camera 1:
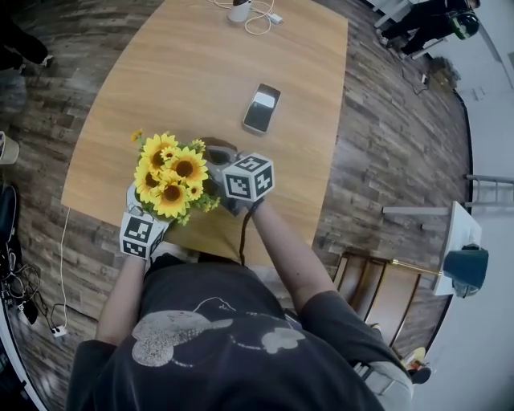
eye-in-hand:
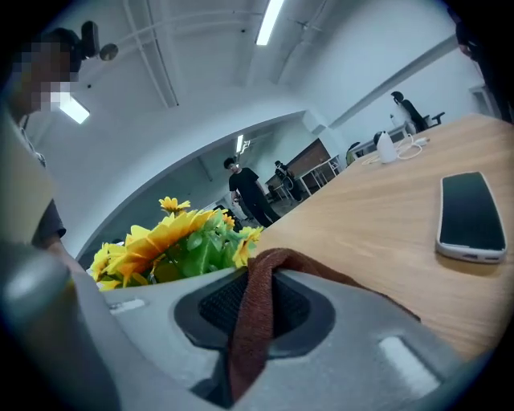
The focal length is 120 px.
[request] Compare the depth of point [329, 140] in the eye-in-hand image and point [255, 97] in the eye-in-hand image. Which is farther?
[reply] point [329, 140] in the eye-in-hand image
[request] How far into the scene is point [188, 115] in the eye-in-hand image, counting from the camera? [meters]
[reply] 1.84 m
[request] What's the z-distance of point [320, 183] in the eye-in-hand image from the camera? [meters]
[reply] 3.64 m
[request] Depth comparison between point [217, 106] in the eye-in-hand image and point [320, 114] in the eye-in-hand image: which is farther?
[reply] point [320, 114] in the eye-in-hand image
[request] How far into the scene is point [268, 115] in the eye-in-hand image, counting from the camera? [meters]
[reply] 2.22 m
